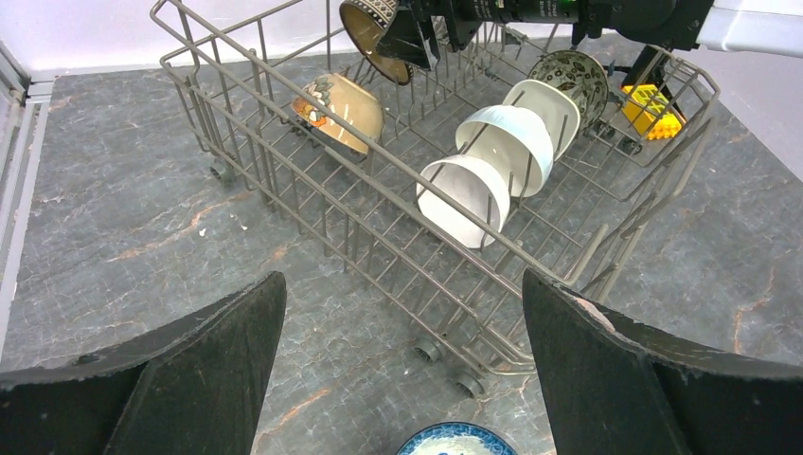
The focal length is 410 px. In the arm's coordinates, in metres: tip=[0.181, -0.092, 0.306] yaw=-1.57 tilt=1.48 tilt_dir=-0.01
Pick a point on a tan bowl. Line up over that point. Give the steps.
Tan bowl: pixel (338, 94)
Going straight down, the gripper lands at: (368, 420)
Offset right in the image ≈ -0.055 m
Offset up in the image ≈ 0.309 m
Image right, in the arm's axes = (cos(yaw), sin(yaw)) = (cos(-1.57), sin(-1.57)) = (0.001, -1.000)
Image up, in the arm's axes = (-sin(yaw), cos(yaw)) = (1.000, 0.001)
Move = offset right · image right + offset up · image up = -0.055 · (0.001, -1.000) + 0.309 · (1.000, 0.001) = (0.309, 0.055) m
New position = tip + move = (0.181, -0.092) + (0.309, 0.055) = (0.490, -0.037) m
Length of the move = √(0.309² + 0.055²) = 0.314 m
Lined up before moving (within 0.02 m)? 0.314 ≥ 0.02, so no
